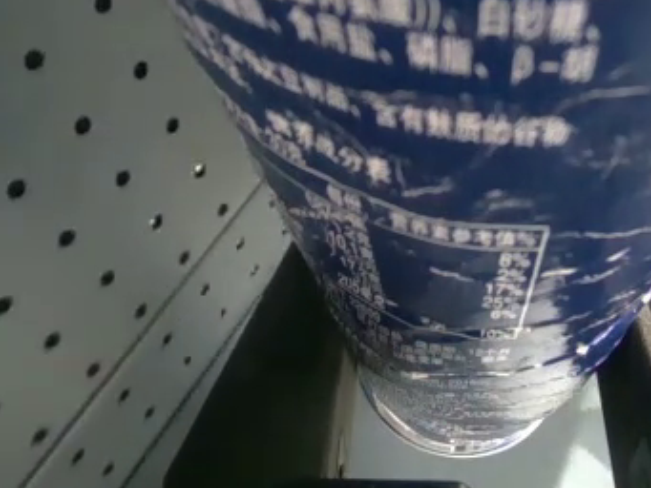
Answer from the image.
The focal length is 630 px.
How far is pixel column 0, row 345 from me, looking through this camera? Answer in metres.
0.189 m
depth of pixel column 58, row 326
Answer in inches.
8.0 in
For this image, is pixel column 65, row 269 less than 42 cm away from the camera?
yes
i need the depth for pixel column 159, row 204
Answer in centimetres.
21.9 cm
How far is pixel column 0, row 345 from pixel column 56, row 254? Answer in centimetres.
2.9 cm
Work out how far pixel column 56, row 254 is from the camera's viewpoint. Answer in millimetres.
192 mm
